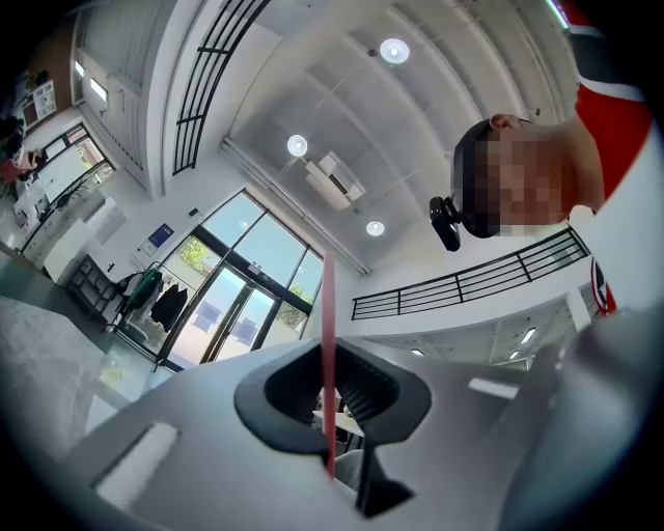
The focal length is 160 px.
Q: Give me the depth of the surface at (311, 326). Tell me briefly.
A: About 3.87 m.
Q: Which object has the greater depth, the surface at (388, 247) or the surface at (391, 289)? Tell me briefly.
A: The surface at (388, 247), I'd say.
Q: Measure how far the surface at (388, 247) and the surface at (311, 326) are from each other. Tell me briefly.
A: Somewhere around 3.93 m.
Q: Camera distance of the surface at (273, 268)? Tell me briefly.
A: Close to 3.94 m.
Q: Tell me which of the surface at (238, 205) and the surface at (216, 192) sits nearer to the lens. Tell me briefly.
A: The surface at (216, 192) is closest.
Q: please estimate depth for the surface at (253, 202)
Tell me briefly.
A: Estimated at 4.04 m.
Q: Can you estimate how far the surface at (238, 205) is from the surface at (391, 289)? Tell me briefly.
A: About 4.89 m apart.
